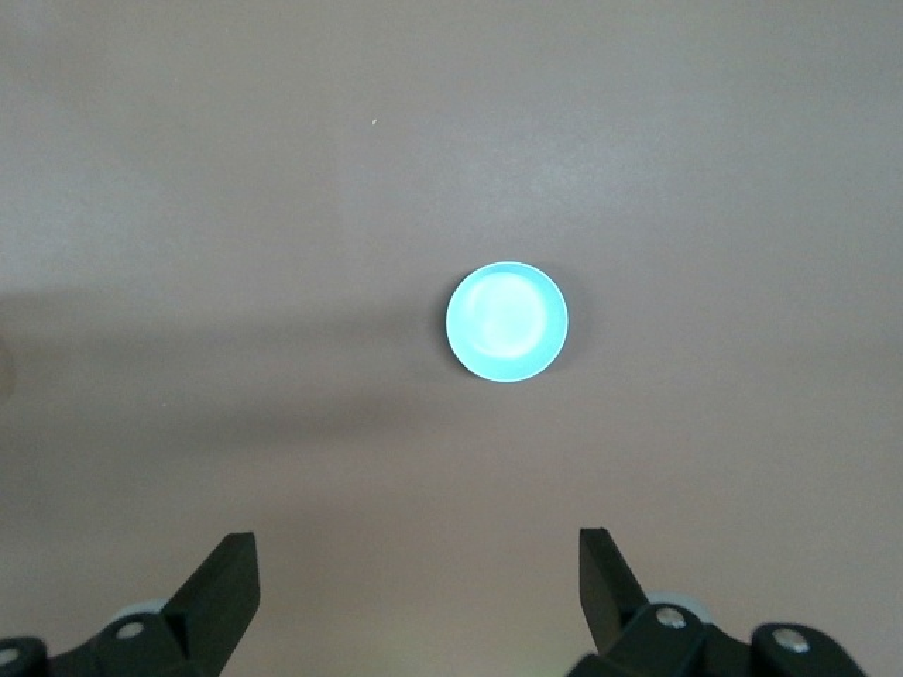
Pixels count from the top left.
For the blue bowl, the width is 125 mm.
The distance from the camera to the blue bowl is 570 mm.
